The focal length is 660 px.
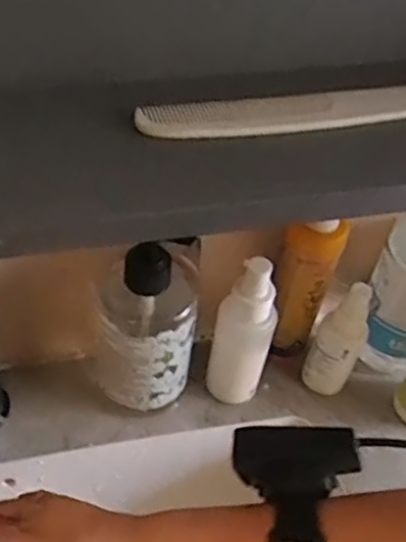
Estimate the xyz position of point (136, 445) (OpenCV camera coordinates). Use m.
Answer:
(-0.051, 0.133, 0.486)

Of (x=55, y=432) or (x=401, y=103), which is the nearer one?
(x=401, y=103)

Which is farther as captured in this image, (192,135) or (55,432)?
(55,432)

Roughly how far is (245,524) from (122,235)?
6.72 inches

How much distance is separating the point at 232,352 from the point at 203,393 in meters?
0.050

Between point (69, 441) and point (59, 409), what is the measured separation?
0.032 m

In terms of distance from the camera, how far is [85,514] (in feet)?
1.220

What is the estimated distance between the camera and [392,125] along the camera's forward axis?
1.168 ft

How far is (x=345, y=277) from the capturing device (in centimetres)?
56.0

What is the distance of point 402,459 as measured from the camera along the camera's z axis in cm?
52.2

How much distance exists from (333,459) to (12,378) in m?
0.282

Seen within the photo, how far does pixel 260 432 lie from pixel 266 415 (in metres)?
0.145

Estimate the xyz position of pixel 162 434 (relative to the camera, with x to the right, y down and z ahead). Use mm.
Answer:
(-31, 126, 494)

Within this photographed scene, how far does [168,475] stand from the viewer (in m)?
0.500

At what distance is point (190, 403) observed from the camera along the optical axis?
20.38 inches

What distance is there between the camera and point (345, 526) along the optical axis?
13.02 inches

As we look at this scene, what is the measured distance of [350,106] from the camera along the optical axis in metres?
0.354

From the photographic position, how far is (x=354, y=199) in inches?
12.45

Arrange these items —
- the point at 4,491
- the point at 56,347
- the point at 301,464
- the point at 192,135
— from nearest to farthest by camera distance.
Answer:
the point at 192,135
the point at 301,464
the point at 4,491
the point at 56,347

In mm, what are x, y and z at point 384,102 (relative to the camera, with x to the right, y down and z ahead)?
(92, -84, 363)

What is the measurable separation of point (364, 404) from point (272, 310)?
0.139 meters

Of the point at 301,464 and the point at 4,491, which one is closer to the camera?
the point at 301,464

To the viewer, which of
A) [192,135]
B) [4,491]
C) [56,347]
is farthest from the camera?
[56,347]
